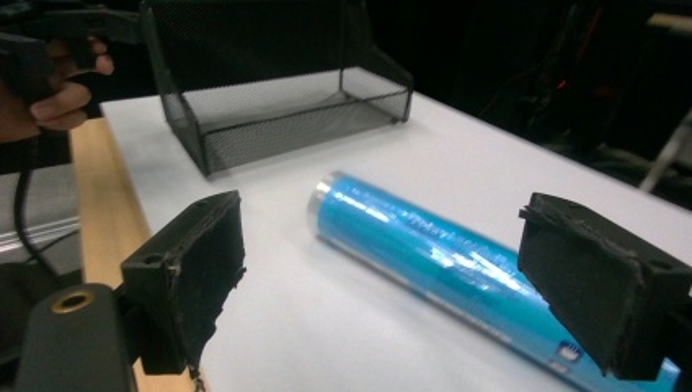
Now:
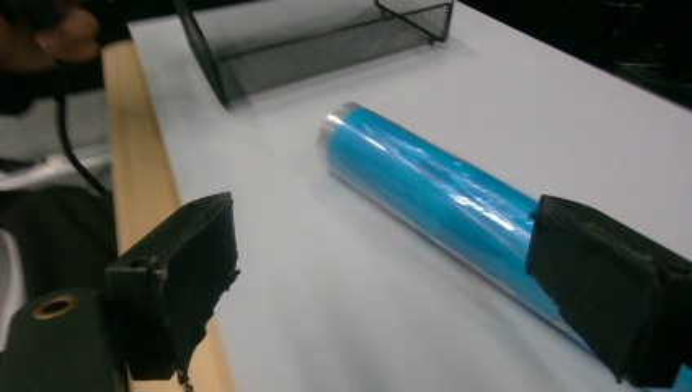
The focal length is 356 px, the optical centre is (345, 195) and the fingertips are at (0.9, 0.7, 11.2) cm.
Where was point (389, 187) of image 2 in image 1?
[382, 246]
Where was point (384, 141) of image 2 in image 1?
[374, 204]
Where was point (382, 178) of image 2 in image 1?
[375, 239]
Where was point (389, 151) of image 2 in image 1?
[380, 213]
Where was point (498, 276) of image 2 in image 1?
[493, 323]
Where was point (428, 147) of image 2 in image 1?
[416, 209]
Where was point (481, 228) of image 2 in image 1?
[475, 278]
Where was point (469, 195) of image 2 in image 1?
[461, 250]
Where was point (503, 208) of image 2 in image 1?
[494, 260]
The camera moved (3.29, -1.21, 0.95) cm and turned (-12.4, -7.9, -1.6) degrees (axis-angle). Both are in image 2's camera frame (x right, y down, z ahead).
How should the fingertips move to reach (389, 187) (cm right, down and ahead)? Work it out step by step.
Match in image 1: (382, 246)
Lens distortion: small
With the camera's turn undone = (382, 246) rotated by (12.4, 7.9, 1.6) degrees = (432, 170)
Parallax in x = 432 - 389 = 43 px
Pixels from centre = 432 - 345 = 87 px
Depth = (focal length · move right - pixels from centre · move ahead) / parallax = (356 · 3.29 - 87 · 0.95) / 43 = (1171.24 - 82.65) / 43 = 1088.59 / 43 = 25.3 cm
Right of the camera = (x - centre x) · depth / focal length = (389 - 345) · 25.3 / 356 = 3.1 cm
Down from the camera = (y - centre y) · depth / focal length = (187 - 195) · 25.3 / 356 = -0.6 cm
From the fingertips = (right, down, depth) - fingertips = (3.1, -0.6, 25.3) - (0.9, 0.7, 11.2) = (2.2, -1.3, 14.1) cm
Between the fingers? no
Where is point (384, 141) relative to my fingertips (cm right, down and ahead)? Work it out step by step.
Match in image 1: (374, 204)
Lens distortion: small
With the camera's turn undone = (374, 204) rotated by (12.4, 7.9, 1.6) degrees = (426, 127)
Parallax in x = 426 - 384 = 42 px
Pixels from centre = 426 - 345 = 81 px
Depth = (focal length · move right - pixels from centre · move ahead) / parallax = (356 · 3.29 - 81 · 0.95) / 42 = (1171.24 - 76.95) / 42 = 1094.29 / 42 = 26.1 cm
Right of the camera = (x - centre x) · depth / focal length = (384 - 345) · 26.1 / 356 = 2.9 cm
Down from the camera = (y - centre y) · depth / focal length = (141 - 195) · 26.1 / 356 = -4.0 cm
From the fingertips = (right, down, depth) - fingertips = (2.9, -4.0, 26.1) - (0.9, 0.7, 11.2) = (2.0, -4.7, 14.9) cm
Between the fingers? no
